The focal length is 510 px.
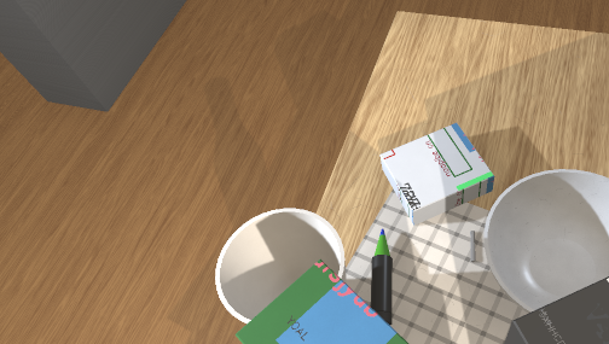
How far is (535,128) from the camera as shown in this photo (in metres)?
0.49

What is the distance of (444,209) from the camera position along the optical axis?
1.495 feet

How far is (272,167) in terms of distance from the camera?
1.50m

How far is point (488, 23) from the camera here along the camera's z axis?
0.59 m

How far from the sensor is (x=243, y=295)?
0.39 metres

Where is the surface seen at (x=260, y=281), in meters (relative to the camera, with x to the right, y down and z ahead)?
(-0.034, 0.088, 0.410)

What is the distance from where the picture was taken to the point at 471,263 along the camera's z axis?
0.42 m

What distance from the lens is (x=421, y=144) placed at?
0.48 metres

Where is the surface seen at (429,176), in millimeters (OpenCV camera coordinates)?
(114, 4, 456)

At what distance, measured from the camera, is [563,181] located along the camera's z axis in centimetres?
40.7

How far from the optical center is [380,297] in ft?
1.34
